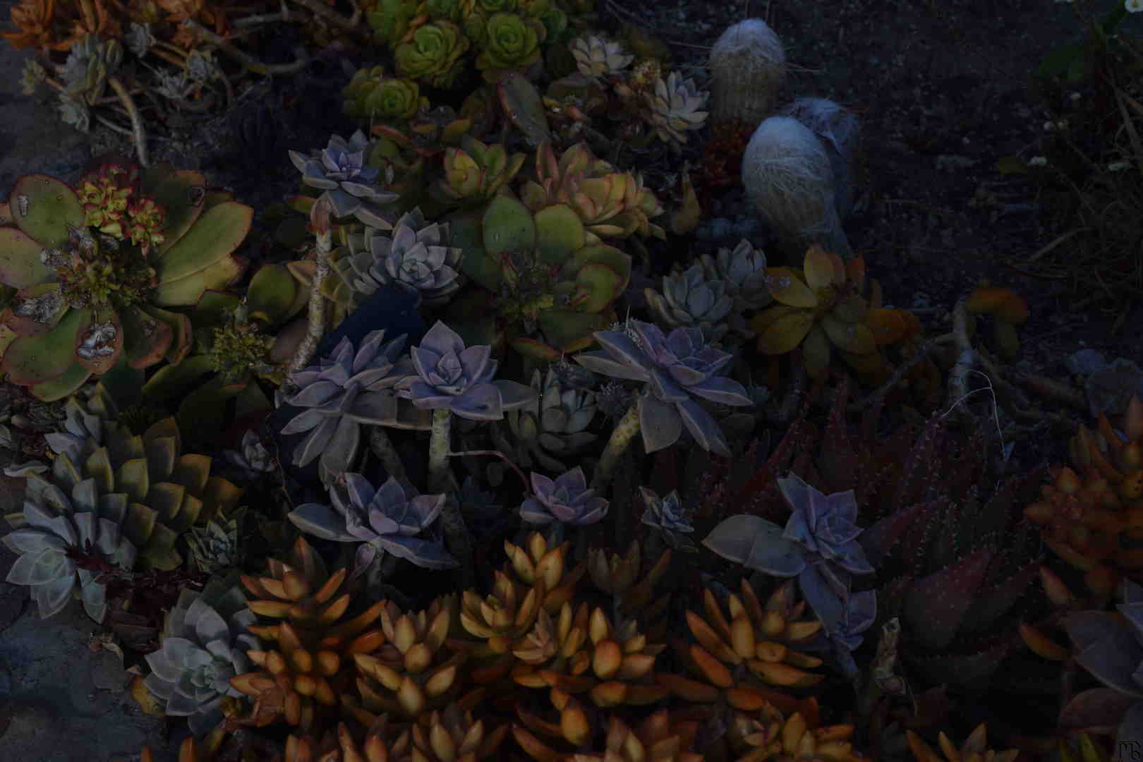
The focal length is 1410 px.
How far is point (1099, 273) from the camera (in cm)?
119.2
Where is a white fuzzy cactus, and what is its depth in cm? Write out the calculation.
Location: (794, 184)
Edges: (763, 123), (842, 257)
Apparent size = sqrt((842 - 763)^2 + (257 - 123)^2) = 156 px
Real size: about 12.7 cm
Depth = focal length * real size / apparent size = 1410 * 12.7 / 156 = 114.8 cm
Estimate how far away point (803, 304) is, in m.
1.043
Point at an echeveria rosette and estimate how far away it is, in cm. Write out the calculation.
Location: (808, 555)
Edges: (742, 514), (875, 612)
Apparent size = sqrt((875 - 742)^2 + (612 - 514)^2) = 165 px
Real size: about 9.1 cm
Depth = focal length * real size / apparent size = 1410 * 9.1 / 165 = 77.8 cm
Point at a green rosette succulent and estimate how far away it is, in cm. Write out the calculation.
Location: (540, 276)
Edges: (457, 214), (604, 326)
Apparent size = sqrt((604 - 457)^2 + (326 - 214)^2) = 185 px
Real size: about 12.8 cm
Depth = focal length * real size / apparent size = 1410 * 12.8 / 185 = 97.6 cm
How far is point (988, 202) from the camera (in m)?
1.280
